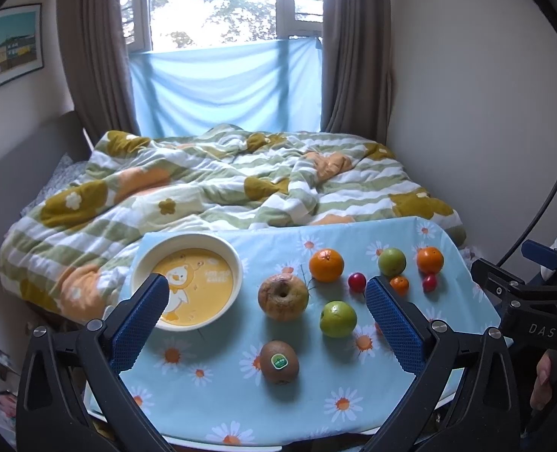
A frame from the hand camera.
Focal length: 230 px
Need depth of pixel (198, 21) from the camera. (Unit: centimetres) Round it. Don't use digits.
Ninety-six centimetres.
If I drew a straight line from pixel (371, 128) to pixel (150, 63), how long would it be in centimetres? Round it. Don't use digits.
One hundred fifty-six centimetres.
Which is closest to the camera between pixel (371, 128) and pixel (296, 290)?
Pixel (296, 290).
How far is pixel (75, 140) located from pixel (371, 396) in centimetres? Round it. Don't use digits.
One hundred eighty-three centimetres.
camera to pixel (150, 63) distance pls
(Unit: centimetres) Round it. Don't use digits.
One hundred seven centimetres.
